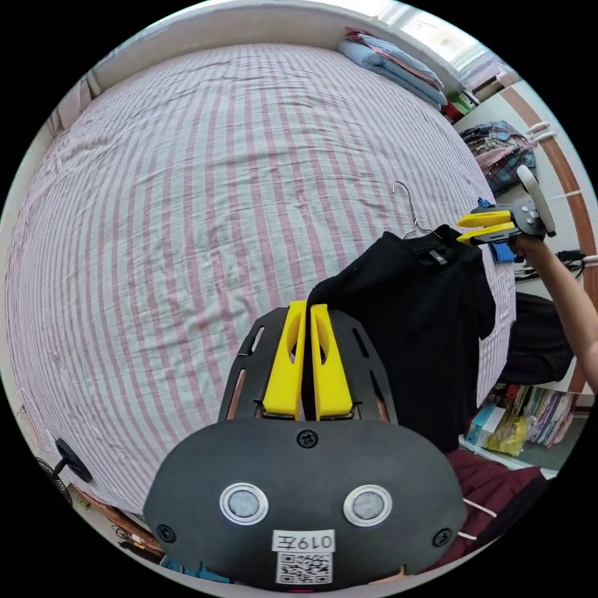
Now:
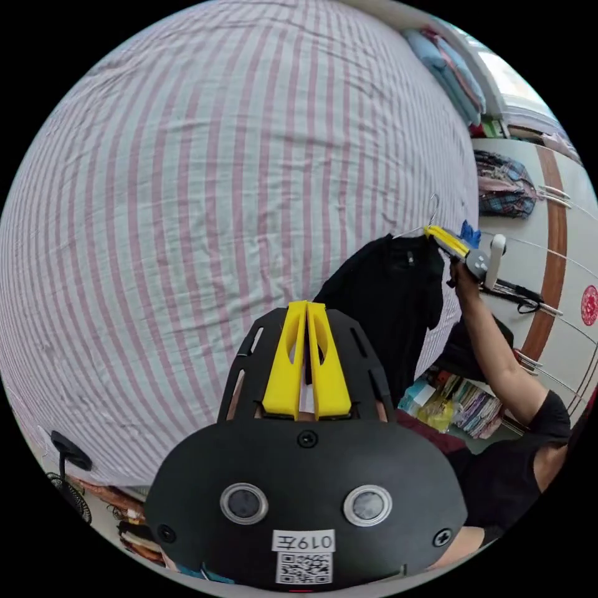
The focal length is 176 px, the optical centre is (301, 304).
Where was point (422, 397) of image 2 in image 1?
[492, 423]
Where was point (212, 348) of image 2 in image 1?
[174, 372]
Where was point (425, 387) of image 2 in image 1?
[493, 411]
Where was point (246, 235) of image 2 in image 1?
[198, 251]
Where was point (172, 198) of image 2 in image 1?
[139, 232]
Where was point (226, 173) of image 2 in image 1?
[178, 204]
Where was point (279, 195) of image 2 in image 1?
[226, 209]
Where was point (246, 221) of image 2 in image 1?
[197, 239]
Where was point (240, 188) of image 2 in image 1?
[190, 212]
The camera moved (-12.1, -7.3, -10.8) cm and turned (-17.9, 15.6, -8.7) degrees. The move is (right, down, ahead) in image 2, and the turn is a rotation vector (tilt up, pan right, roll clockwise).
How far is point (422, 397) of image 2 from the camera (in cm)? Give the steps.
Same point in image 1: (492, 423)
Lens distortion: too large to triangulate
Depth ~ 203.9 cm
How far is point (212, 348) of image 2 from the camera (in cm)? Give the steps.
Same point in image 1: (174, 372)
Lens distortion: too large to triangulate
Depth ~ 30.1 cm
